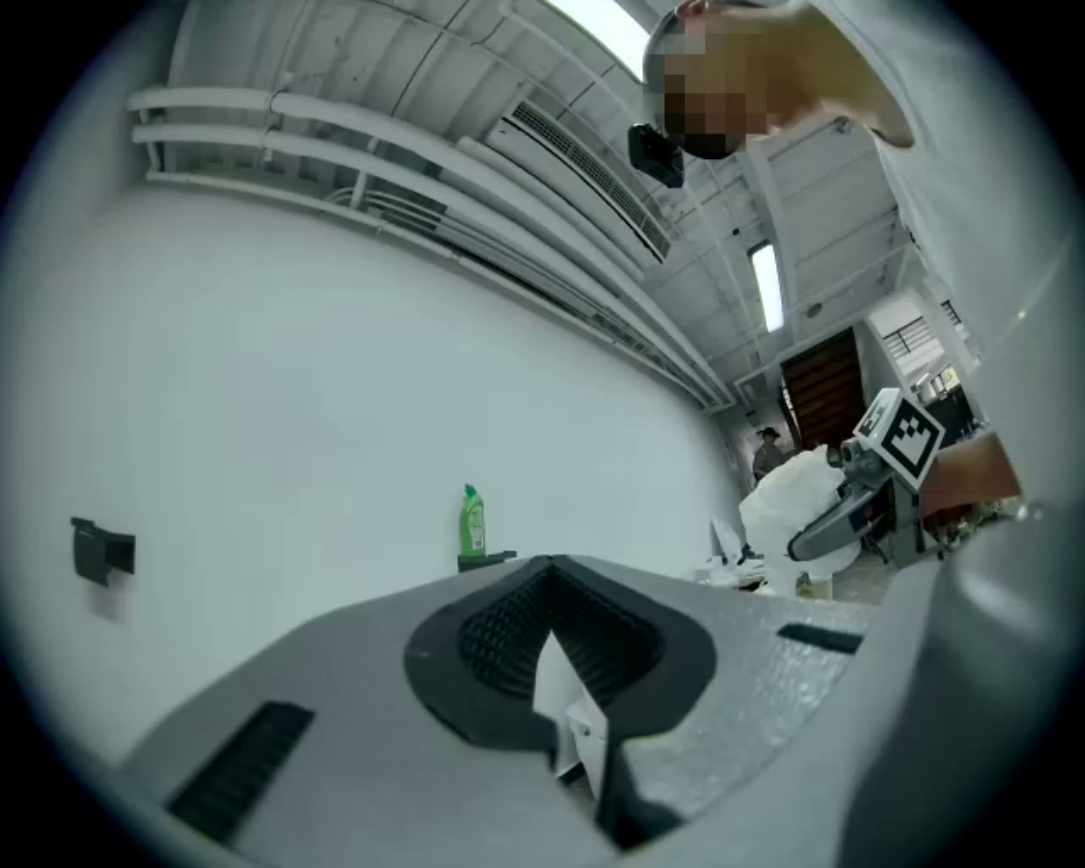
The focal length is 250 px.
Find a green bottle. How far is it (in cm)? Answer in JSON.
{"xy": [472, 529], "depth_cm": 77.7}
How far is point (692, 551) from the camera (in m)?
1.823
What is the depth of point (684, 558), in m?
1.695
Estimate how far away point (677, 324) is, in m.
2.418
